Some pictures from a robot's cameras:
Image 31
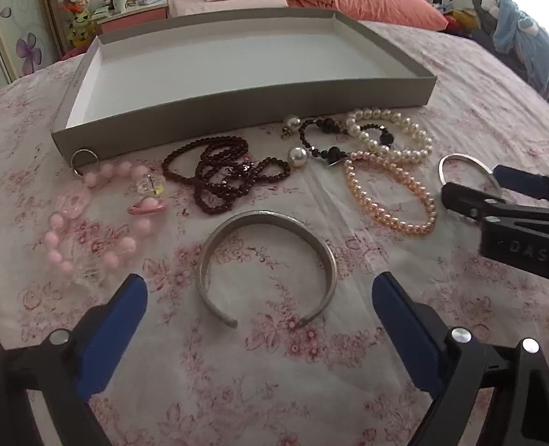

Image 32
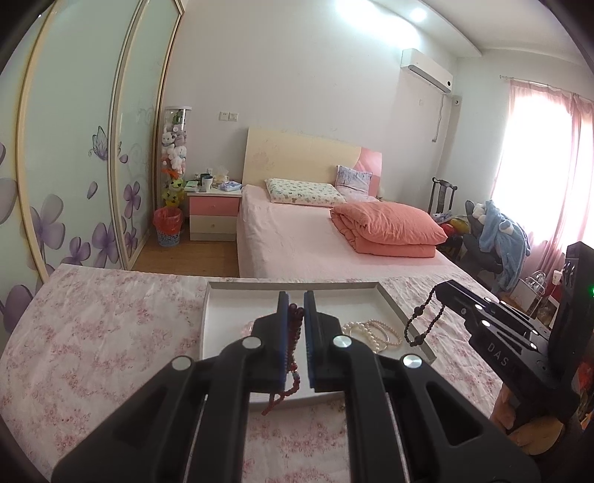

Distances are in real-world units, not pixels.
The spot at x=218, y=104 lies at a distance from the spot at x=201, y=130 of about 29 cm.
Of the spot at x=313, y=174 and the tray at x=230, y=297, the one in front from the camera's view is the tray at x=230, y=297.
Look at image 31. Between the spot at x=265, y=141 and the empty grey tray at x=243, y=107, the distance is 3 cm.
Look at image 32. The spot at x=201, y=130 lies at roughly 180 cm from the camera.
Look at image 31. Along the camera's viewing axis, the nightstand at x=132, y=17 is 126 cm out.
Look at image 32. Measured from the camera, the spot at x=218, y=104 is 174 cm away.
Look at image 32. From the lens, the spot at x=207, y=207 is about 181 cm away.
